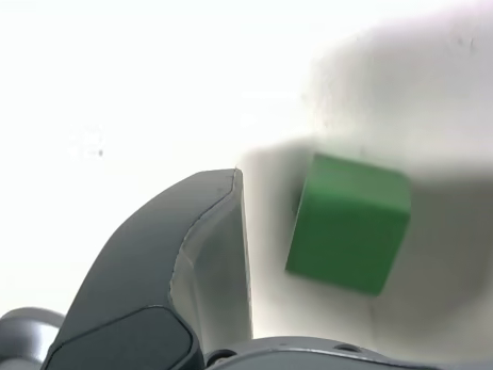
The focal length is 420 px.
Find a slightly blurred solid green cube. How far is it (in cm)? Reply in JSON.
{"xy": [349, 223], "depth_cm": 15.4}
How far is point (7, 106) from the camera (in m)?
0.22
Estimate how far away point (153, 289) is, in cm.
7.7
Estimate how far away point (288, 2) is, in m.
0.16
